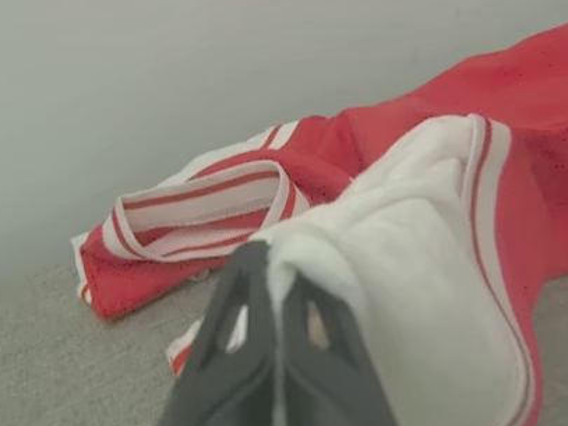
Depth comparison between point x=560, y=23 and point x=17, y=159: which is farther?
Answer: Point x=560, y=23
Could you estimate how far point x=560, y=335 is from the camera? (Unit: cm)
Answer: Approx. 22.1 centimetres
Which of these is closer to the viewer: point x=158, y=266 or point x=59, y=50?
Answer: Point x=158, y=266
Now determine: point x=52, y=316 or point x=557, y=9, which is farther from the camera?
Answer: Point x=557, y=9
